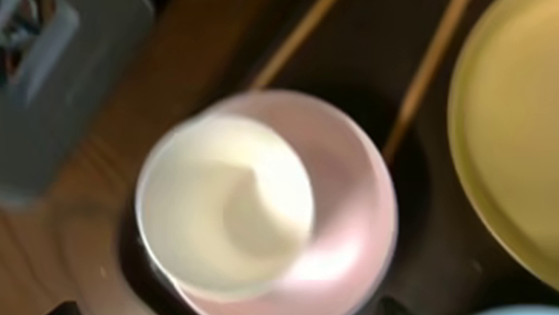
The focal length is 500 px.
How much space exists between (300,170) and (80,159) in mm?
189

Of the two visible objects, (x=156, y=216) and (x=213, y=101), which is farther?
(x=213, y=101)

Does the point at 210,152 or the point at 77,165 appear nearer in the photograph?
the point at 210,152

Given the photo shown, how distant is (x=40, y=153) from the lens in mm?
303

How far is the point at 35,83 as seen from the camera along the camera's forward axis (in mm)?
270

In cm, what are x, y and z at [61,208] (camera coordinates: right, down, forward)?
(-14.8, 3.5, 32.0)

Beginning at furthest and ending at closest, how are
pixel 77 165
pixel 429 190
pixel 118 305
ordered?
pixel 77 165 → pixel 118 305 → pixel 429 190

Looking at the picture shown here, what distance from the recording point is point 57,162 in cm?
32.3

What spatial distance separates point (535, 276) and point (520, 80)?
3.92 inches

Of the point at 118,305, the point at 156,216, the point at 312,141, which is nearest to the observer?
the point at 156,216

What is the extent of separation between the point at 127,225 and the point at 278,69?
0.444ft

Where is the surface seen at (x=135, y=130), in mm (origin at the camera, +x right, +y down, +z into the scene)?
(-96, -18, 319)

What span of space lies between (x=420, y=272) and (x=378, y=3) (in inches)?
6.08

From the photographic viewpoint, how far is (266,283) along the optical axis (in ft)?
0.640

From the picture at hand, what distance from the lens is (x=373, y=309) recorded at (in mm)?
271

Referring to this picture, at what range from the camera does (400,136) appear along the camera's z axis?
28.4 centimetres

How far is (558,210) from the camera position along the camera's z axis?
26.1 cm

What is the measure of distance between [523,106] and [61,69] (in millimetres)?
256

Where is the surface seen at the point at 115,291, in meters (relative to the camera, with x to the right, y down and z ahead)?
(-0.104, 0.085, 0.303)

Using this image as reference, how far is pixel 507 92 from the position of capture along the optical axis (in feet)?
0.899

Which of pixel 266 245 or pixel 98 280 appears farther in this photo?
pixel 98 280

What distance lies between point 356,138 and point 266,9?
0.390 feet

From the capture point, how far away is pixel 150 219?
0.702 ft
